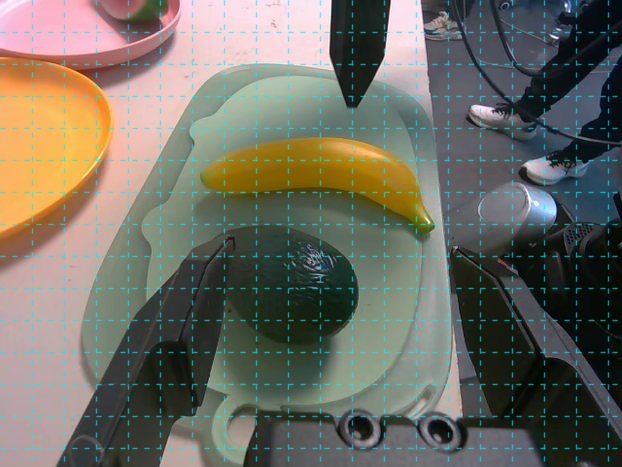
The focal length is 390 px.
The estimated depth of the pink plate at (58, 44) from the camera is 37.1 centimetres.
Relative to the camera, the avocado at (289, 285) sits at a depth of 16.6 centimetres.
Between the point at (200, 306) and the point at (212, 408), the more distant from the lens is the point at (212, 408).
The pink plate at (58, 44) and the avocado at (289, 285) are 37.5 centimetres apart.
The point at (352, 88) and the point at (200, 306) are 15.7 centimetres apart.
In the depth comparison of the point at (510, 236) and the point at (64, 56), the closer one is the point at (64, 56).
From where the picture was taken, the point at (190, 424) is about 17.9 centimetres away.
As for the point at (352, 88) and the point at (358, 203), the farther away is the point at (358, 203).
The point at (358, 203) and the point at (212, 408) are 15.6 centimetres apart.
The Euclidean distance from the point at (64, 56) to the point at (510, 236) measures 52.0 centimetres.
